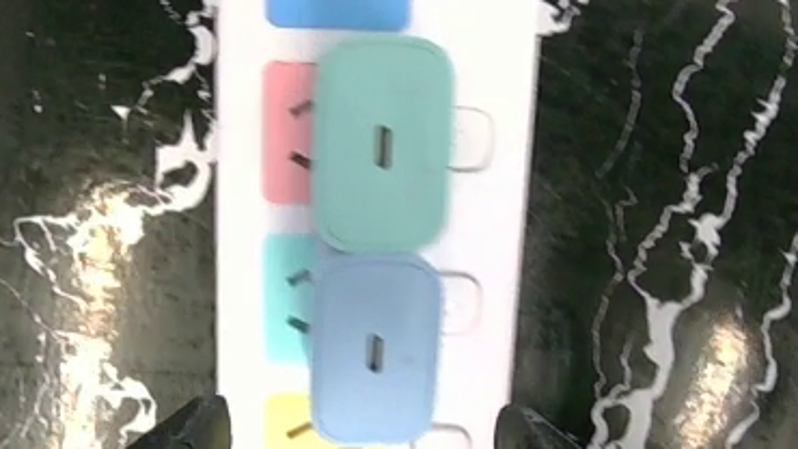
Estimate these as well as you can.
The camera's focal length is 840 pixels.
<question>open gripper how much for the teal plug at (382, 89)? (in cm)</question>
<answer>It's about 2.7 cm across.</answer>
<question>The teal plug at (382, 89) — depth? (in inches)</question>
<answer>About 6.4 in.</answer>
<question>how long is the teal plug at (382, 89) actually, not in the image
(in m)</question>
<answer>That's around 0.041 m.</answer>
